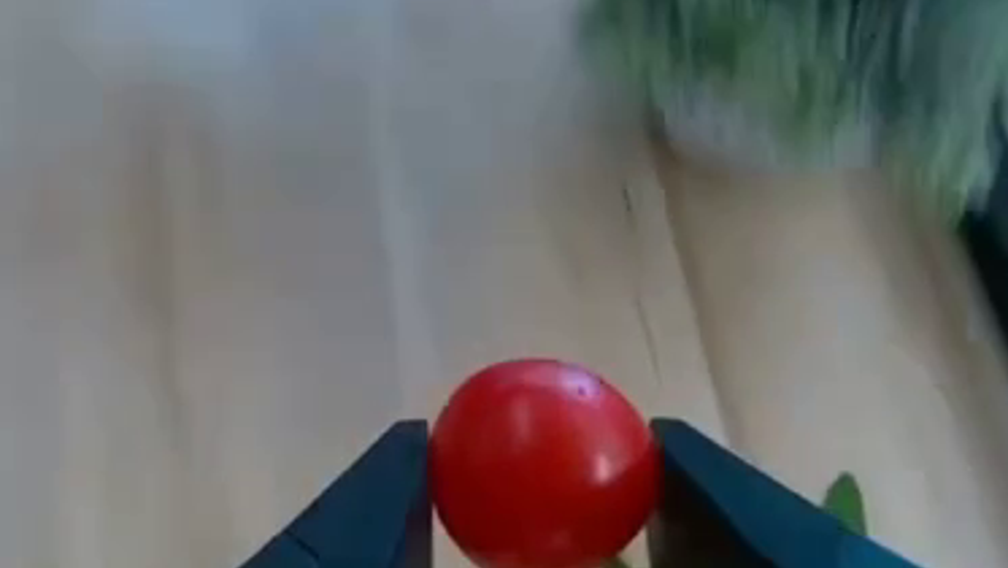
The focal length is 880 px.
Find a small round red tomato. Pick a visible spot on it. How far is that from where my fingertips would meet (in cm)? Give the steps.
Where the fingertips would meet: pixel (546, 463), depth ≈ 10.9 cm
Small round red tomato: pixel (544, 471), depth ≈ 9.1 cm
Ahead = object depth − fingertip depth = 9.1 − 10.9 = -1.8 cm
Right of the fingertips ≈ -0.2 cm
Down from the fingertips ≈ -0.2 cm
Distance = √(ahead² + right² + down²) = √((-1.8)² + (-0.2)² + (-0.2)²) = 1.8 cm
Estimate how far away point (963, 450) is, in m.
0.261
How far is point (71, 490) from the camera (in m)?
0.224
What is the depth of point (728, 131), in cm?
26.0
